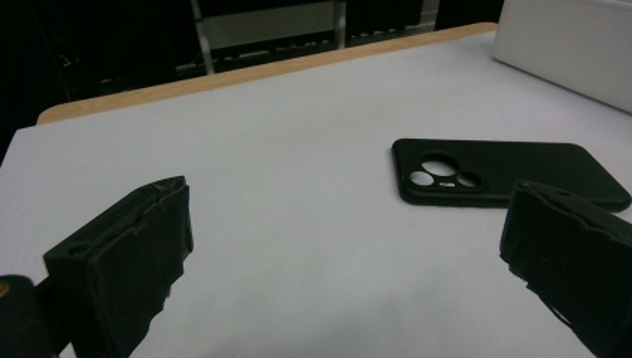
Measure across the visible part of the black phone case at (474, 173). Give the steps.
True span ~ 16.4 cm
Edge pixels: (396, 171), (613, 178)
Span in the image = sqrt((613 - 396)**2 + (178 - 171)**2) = 217 px
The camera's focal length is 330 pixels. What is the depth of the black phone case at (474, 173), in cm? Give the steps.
Distance = focal length * true span / span in the image = 330 * 16.4 / 217 = 24.9 cm
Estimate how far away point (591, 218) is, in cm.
6.9
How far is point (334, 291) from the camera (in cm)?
18.7
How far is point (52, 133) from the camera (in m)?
0.32
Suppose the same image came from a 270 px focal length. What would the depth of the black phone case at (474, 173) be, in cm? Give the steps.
Distance = focal length * true span / span in the image = 270 * 16.4 / 217 = 20.4 cm
